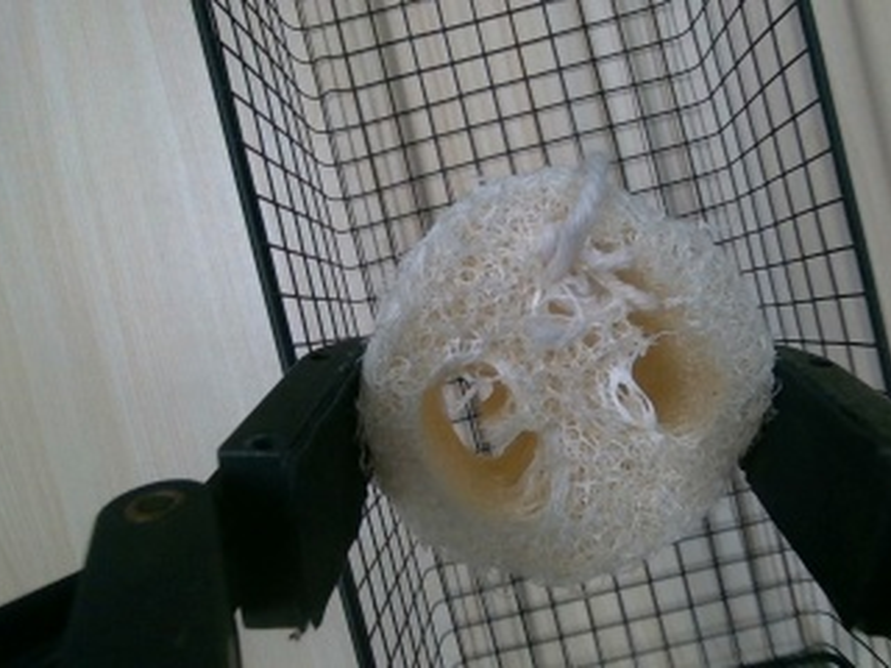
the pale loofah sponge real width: 1.9 inches.
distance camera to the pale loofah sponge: 2.8 inches.
